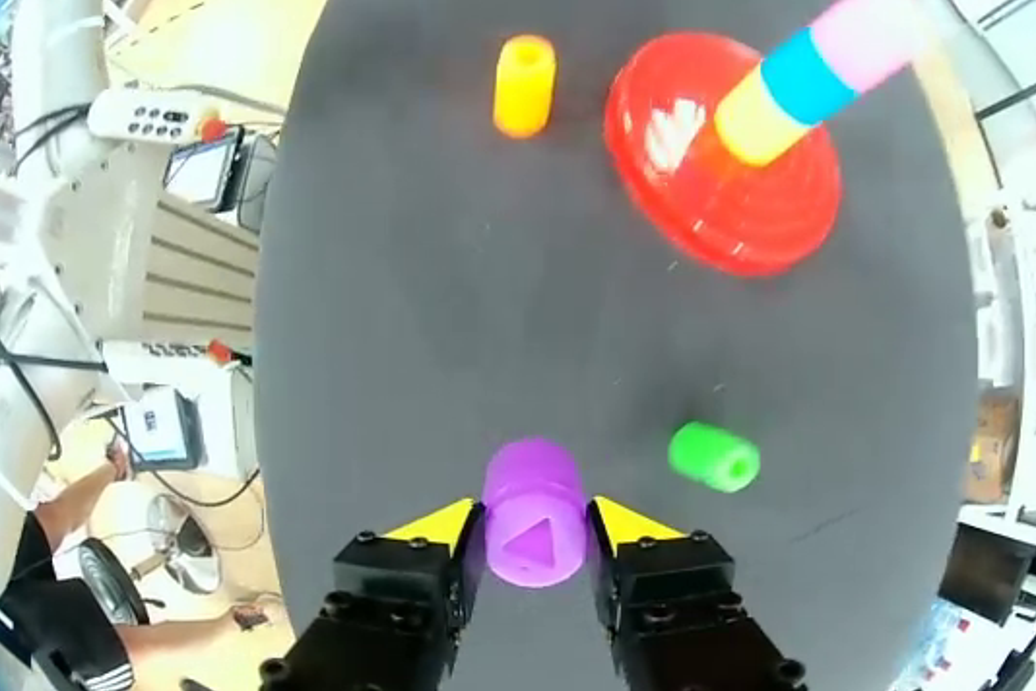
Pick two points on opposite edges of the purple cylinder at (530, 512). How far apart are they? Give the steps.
Actual size ≈ 2.5 cm
Opposite edges: (486, 516), (585, 509)
Size in pixels = √((585 - 486)² + (516 - 509)²) = 99 px
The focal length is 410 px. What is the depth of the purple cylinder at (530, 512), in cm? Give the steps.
Distance = focal length · actual size / size in pixels = 410 · 2.5 / 99 = 10.4 cm
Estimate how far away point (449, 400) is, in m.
0.21
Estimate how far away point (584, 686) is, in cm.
22.0
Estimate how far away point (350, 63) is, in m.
0.20
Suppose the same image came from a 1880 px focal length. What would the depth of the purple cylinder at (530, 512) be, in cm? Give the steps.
Distance = focal length · actual size / size in pixels = 1880 · 2.5 / 99 = 47.5 cm
